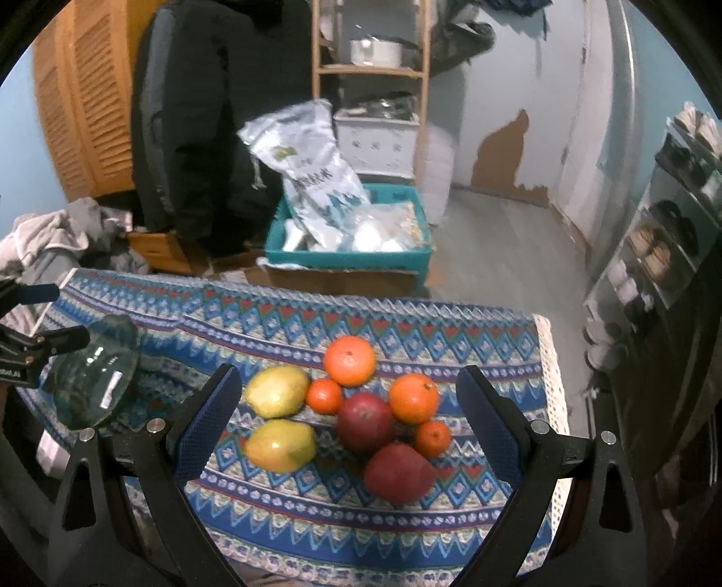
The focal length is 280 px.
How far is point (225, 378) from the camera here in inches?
3.78

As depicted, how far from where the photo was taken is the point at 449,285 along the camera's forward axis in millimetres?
984

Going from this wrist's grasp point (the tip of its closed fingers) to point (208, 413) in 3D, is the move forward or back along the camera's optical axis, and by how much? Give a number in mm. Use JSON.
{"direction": "back", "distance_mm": 50}

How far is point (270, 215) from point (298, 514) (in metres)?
0.66

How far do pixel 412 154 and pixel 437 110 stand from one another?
373 mm

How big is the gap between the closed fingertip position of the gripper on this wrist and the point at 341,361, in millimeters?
208

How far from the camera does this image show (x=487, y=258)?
108.9 cm

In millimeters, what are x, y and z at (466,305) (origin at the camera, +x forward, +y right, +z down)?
(416, 187, 20)

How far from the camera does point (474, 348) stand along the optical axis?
1.242 feet

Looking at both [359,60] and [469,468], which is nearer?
[469,468]

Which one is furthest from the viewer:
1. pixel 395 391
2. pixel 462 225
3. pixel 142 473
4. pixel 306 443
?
pixel 462 225

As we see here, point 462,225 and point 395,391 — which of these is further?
point 462,225

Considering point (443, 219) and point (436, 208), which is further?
point (443, 219)

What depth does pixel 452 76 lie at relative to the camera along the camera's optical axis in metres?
0.72

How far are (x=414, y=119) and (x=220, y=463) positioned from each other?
0.84m

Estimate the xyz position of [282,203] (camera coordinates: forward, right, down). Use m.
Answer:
(0.663, -0.167, -0.221)

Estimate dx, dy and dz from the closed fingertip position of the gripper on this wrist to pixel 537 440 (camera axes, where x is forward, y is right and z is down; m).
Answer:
(-0.070, 0.054, 0.007)

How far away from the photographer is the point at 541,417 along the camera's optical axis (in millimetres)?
284

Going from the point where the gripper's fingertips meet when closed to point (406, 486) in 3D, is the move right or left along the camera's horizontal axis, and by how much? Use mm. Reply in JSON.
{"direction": "right", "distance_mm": 54}

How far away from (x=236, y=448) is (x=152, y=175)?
0.71m

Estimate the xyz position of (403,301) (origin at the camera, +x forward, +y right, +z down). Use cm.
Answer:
(42.4, 8.3, 1.4)

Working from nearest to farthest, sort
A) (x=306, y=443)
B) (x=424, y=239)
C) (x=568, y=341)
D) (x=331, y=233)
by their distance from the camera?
(x=306, y=443) < (x=424, y=239) < (x=331, y=233) < (x=568, y=341)

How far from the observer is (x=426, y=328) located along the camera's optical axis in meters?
0.40

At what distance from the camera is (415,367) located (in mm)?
375

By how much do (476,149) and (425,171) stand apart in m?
0.59

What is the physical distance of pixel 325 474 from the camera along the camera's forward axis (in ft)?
0.92

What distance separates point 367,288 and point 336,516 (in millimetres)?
469
